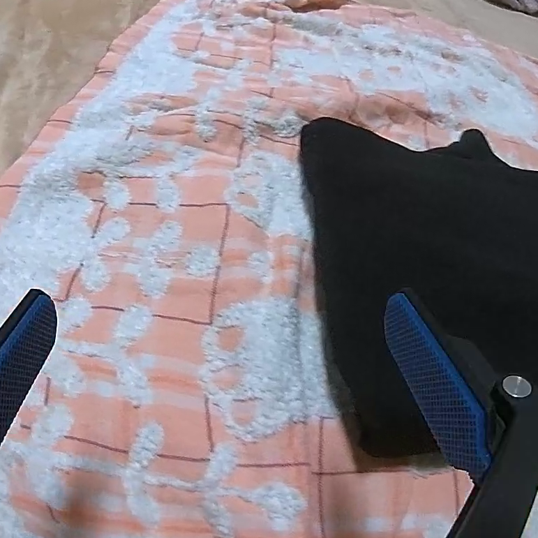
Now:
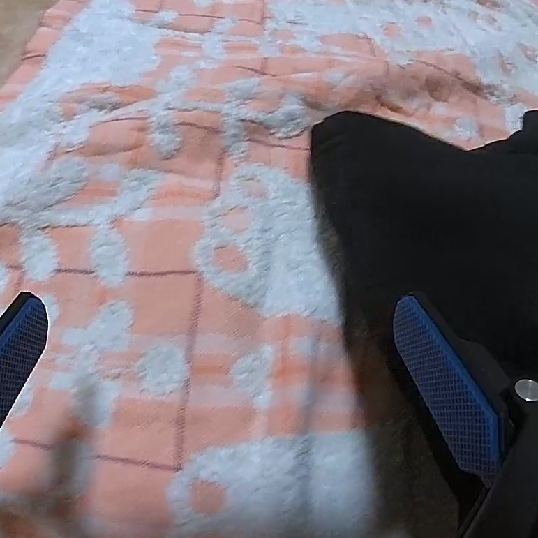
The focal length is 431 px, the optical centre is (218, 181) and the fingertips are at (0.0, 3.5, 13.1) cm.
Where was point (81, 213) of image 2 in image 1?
[149, 170]
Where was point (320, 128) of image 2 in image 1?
[307, 128]
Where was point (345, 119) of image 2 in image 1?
[324, 123]
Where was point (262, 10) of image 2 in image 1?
[271, 55]
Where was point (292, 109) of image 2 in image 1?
[289, 118]
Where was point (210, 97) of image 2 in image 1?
[235, 106]
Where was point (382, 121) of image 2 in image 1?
[348, 125]
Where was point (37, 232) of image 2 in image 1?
[116, 179]
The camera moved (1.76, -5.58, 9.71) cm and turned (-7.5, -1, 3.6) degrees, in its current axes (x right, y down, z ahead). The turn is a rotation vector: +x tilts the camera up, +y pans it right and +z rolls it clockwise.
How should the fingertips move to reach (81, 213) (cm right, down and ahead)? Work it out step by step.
Match in image 1: (149, 170)
Lens distortion: small
With the camera's turn undone = (149, 170) rotated by (7.5, 1, -3.6) degrees = (154, 117)
Parallax in y = 117 - 213 = -96 px
Pixels from centre = 117 - 181 = -64 px
Depth = (focal length * move down - pixels from centre * move ahead) / parallax = (431 * (-5.58) - (-64) * 9.71) / (-96) = (-2404.98 - (-621.44)) / (-96) = -1783.54 / (-96) = 18.6 cm
Right of the camera ≈ -6.1 cm
Down from the camera ≈ 1.5 cm
From the fingertips = (right, down, depth) - fingertips = (-6.1, 1.5, 18.6) - (0.0, 3.5, 13.1) = (-6.1, -2.0, 5.5) cm
Would closing now pinch that exact spot? no
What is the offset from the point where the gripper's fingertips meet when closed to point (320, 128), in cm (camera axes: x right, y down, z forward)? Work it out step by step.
Match in image 1: (307, 128)
Lens distortion: small
With the camera's turn undone = (307, 128) rotated by (7.5, 1, -3.6) degrees = (312, 63)
Parallax in y = 63 - 128 = -65 px
Pixels from centre = 63 - 181 = -118 px
Depth = (focal length * move down - pixels from centre * move ahead) / parallax = (431 * (-5.58) - (-118) * 9.71) / (-65) = (-2404.98 - (-1145.78)) / (-65) = -1259.2 / (-65) = 19.4 cm
Right of the camera ≈ 4.7 cm
Down from the camera ≈ -2.4 cm
From the fingertips = (right, down, depth) - fingertips = (4.7, -2.4, 19.4) - (0.0, 3.5, 13.1) = (4.7, -5.9, 6.3) cm
Would closing now pinch that exact spot? no
